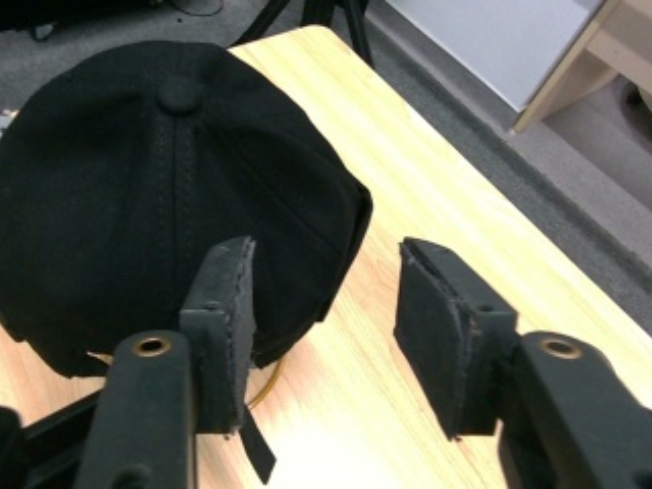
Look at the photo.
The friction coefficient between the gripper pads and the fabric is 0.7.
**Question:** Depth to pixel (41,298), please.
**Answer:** 162 mm

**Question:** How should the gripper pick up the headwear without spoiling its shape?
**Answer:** Pinch a fold of the fabric gently and lift slowly so it doesn't get crushed.

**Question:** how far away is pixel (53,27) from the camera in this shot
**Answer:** 1397 mm

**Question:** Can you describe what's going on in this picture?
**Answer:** A black cap rests on a light wooden table, with the two dark jaws of a gripper reaching in from the bottom of the view. Behind the table there is a grey floor, some dark legs like those of a stand, and a pale piece of furniture at the upper right.

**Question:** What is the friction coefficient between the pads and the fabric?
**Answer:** It is 0.7.

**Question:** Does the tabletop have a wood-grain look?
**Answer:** Yes, it does.

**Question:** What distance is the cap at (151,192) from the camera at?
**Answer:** 153 mm

